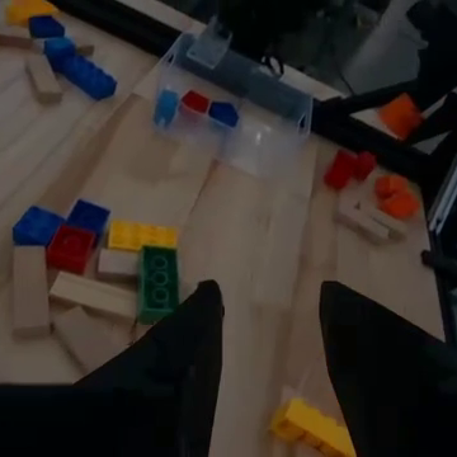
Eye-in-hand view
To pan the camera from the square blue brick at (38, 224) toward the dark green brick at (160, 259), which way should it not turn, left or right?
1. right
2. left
2.

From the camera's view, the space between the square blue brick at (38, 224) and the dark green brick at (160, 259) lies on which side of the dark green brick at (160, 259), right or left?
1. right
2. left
2.

